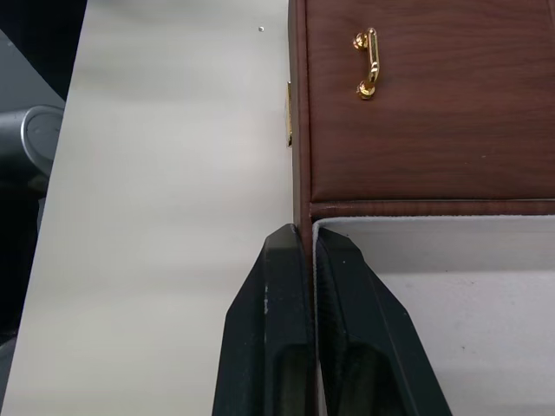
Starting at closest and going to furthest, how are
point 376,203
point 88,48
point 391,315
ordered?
point 391,315
point 376,203
point 88,48

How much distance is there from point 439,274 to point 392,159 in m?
0.040

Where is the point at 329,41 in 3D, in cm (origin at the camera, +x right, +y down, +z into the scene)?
(1.6, -5.0, 10.2)

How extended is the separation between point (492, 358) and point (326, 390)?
6.6 cm

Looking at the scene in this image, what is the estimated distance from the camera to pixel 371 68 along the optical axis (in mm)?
99

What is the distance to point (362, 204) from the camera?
3.39 inches

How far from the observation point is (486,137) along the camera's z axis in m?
0.096

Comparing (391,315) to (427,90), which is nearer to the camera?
(391,315)

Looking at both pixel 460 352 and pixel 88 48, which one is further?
pixel 88 48

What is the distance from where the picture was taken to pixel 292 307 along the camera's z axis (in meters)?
0.062

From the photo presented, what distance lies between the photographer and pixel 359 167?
0.299ft

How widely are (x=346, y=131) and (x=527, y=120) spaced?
5.5cm

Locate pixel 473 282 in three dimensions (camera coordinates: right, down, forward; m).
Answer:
(0.062, 0.024, 0.106)

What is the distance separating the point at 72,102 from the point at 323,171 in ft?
0.702

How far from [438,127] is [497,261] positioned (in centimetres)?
4.7

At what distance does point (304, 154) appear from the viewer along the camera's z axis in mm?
88

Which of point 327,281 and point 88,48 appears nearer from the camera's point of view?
point 327,281

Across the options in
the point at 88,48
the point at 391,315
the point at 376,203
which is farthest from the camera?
the point at 88,48

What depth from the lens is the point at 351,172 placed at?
91 millimetres

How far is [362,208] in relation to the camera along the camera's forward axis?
8.6 centimetres

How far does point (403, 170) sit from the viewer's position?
3.61 inches

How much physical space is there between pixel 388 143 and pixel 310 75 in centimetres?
3.0

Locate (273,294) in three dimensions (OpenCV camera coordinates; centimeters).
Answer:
(-0.1, 1.6, 6.5)
